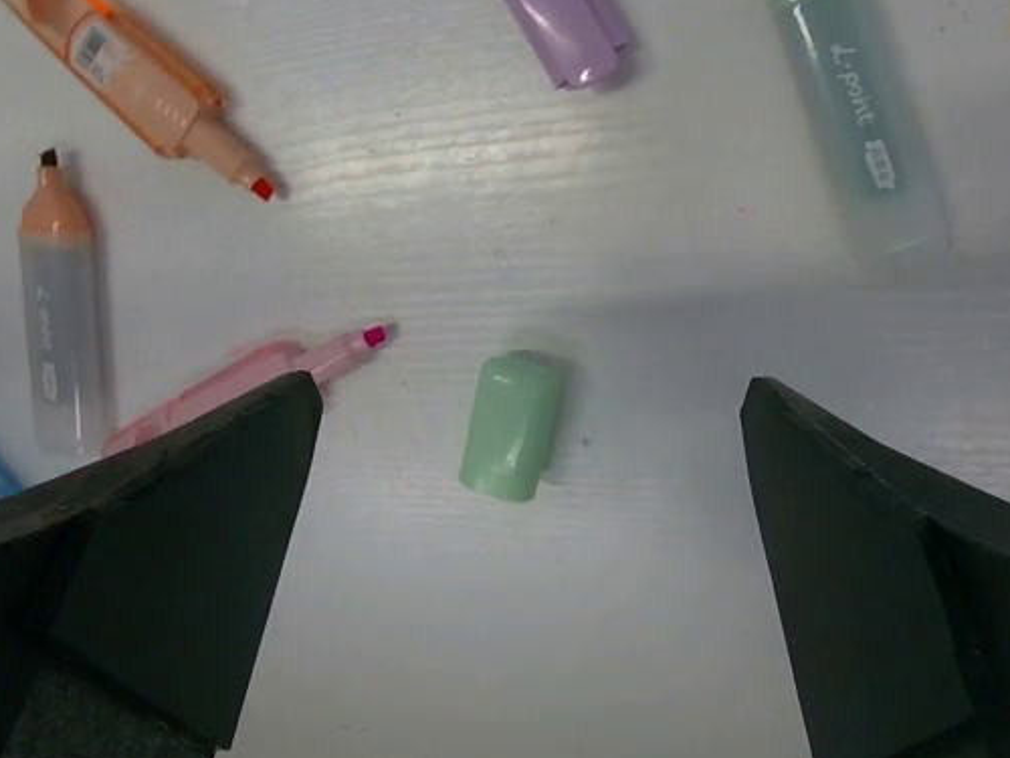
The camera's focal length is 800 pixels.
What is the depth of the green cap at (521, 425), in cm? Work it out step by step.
Physical span ~ 2.5 cm
Opposite edges: (471, 416), (557, 433)
Span in pixels = sqrt((557 - 471)**2 + (433 - 416)**2) = 88 px
Depth = focal length * physical span / span in pixels = 800 * 2.5 / 88 = 22.7 cm
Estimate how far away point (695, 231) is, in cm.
22.4
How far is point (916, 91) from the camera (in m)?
0.21
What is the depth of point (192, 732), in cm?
10.3
